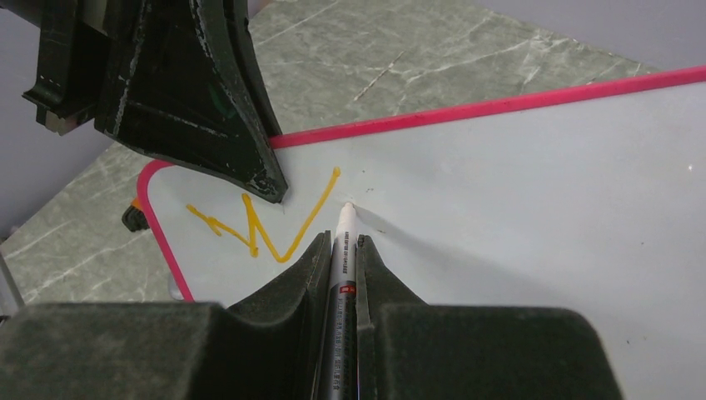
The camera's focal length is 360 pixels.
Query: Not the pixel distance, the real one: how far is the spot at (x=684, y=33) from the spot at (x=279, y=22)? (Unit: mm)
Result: ~532 mm
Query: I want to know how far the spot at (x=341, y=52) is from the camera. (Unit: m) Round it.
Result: It's roughly 0.53 m from the lens.
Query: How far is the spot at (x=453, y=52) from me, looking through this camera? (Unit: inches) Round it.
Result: The spot at (x=453, y=52) sits about 19 in away.
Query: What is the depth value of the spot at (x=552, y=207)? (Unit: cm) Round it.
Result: About 18 cm.
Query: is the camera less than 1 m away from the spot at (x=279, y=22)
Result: yes
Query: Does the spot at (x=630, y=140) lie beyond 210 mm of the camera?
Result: no
